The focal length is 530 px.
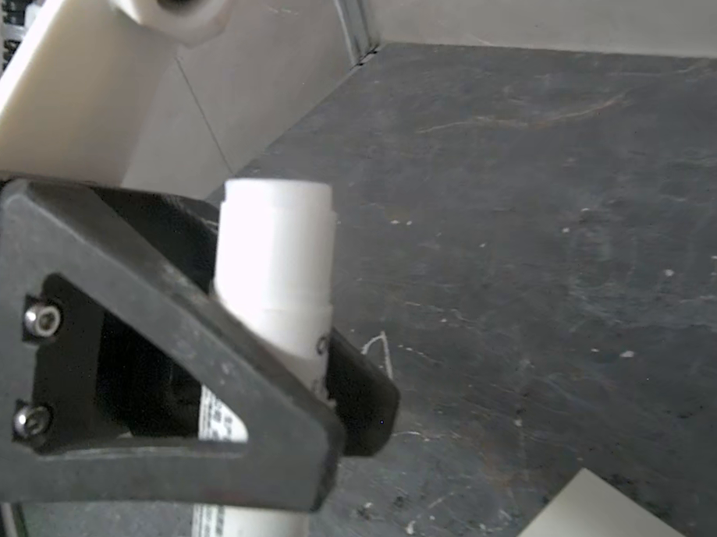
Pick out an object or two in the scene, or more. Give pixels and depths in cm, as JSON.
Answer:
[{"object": "tube", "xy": [278, 278], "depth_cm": 9.7}]

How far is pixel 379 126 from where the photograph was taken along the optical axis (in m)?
0.67

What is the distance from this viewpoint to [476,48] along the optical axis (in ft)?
2.35

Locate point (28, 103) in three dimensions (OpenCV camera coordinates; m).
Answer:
(-0.078, -0.038, 0.110)

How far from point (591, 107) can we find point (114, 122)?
20.66 inches

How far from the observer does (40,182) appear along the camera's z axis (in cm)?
9.5

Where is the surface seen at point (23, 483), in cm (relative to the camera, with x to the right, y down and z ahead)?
(-7.0, 4.3, 9.6)

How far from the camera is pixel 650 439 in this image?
0.35 m

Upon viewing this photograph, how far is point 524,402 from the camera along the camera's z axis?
38.3cm

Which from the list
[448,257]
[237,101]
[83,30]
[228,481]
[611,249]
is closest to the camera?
[228,481]

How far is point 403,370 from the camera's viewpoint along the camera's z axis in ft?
1.38

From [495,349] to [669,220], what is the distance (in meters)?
0.15

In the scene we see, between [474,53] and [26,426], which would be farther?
[474,53]

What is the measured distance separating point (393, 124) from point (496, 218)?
209 millimetres

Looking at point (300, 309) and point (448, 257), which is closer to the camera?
point (300, 309)

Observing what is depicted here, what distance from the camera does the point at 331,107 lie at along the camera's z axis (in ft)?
2.42

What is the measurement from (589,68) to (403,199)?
22.4 cm

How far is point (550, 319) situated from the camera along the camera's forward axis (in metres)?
0.42
